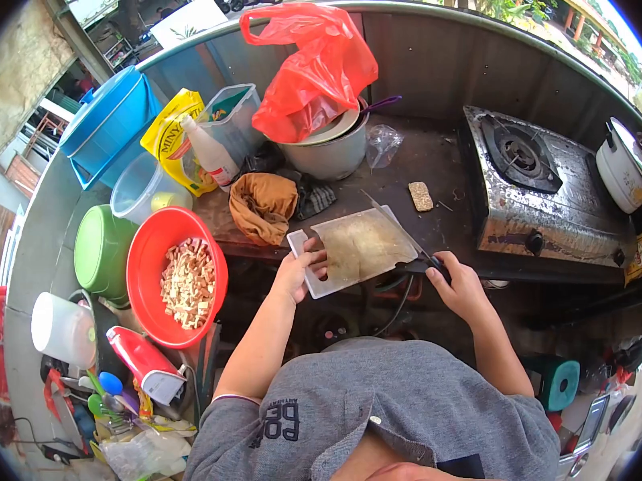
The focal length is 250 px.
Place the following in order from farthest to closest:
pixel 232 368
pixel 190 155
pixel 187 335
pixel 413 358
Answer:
pixel 190 155
pixel 187 335
pixel 232 368
pixel 413 358

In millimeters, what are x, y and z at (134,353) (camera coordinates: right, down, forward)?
(-414, 248, 386)

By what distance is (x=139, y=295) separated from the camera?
1.741ft

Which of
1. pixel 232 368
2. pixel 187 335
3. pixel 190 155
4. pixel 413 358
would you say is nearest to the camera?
pixel 413 358

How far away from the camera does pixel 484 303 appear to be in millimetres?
307

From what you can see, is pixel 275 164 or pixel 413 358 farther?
pixel 275 164

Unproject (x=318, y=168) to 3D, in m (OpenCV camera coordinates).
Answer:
(-0.005, -0.166, 0.557)

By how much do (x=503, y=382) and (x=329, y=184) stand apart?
0.558m

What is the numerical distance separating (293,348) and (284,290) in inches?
37.07

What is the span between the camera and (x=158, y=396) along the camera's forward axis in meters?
0.360

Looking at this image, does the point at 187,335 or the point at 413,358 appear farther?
the point at 187,335

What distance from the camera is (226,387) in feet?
1.024

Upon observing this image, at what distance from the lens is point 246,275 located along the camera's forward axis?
45.90 inches

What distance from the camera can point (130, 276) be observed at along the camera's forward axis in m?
0.529

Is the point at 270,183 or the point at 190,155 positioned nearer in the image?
the point at 270,183

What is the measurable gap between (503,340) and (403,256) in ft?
0.872

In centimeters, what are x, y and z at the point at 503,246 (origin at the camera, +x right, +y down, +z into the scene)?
(38.0, 1.0, 41.3)

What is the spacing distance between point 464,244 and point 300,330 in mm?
1020

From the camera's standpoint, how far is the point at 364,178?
594mm

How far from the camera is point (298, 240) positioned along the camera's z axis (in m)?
0.483

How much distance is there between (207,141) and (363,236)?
40.4 centimetres

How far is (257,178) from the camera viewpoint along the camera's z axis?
533 mm

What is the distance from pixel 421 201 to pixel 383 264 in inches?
7.35
